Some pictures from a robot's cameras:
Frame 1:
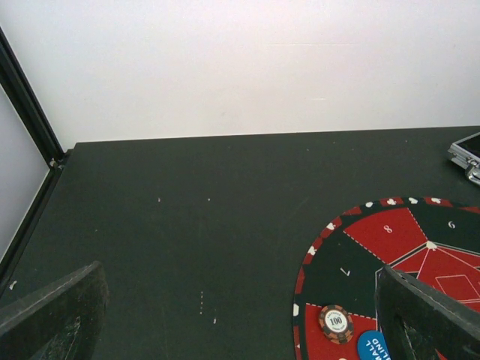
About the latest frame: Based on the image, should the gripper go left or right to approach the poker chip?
right

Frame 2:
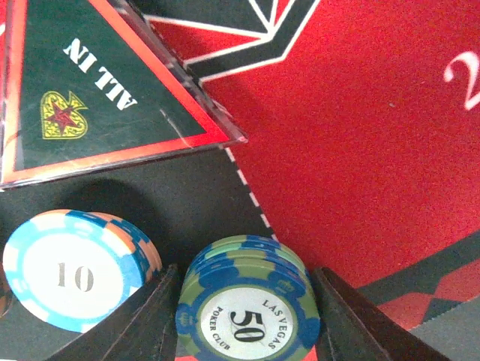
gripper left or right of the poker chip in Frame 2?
right

